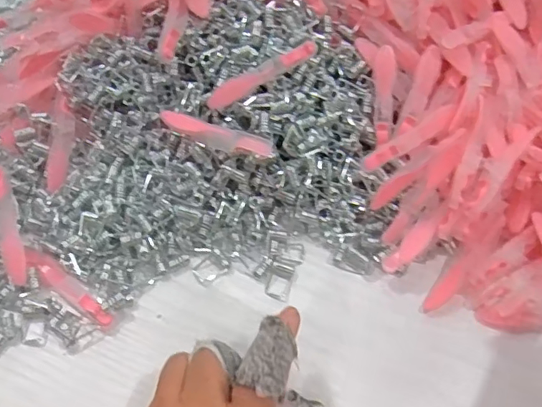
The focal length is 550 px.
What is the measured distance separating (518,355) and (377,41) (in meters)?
0.226

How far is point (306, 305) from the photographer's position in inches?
13.41

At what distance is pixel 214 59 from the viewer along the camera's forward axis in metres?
0.375

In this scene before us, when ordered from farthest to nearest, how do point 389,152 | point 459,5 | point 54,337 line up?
1. point 459,5
2. point 389,152
3. point 54,337

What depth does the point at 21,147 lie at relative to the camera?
37.0 cm

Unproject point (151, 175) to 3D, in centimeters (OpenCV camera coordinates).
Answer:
(-7.8, -1.9, 36.1)

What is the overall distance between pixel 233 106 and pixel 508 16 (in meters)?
0.215

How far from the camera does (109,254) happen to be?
1.121ft

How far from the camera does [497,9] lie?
0.415 metres

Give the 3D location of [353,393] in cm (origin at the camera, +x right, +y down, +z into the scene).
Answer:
(4.7, 10.9, 31.4)

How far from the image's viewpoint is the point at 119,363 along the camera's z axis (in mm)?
317

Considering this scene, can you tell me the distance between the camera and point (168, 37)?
36.5cm

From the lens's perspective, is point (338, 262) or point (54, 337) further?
point (338, 262)

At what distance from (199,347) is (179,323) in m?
0.057

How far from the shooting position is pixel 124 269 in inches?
13.43

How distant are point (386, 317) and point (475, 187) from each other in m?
0.101

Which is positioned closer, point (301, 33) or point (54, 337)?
point (54, 337)

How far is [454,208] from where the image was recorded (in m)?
0.343

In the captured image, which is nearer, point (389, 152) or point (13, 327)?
point (13, 327)

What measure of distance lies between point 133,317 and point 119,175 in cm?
9.6

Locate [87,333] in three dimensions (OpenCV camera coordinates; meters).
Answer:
(-0.108, 0.077, 0.323)

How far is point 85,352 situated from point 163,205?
9.9 centimetres

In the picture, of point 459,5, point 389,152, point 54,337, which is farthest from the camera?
point 459,5
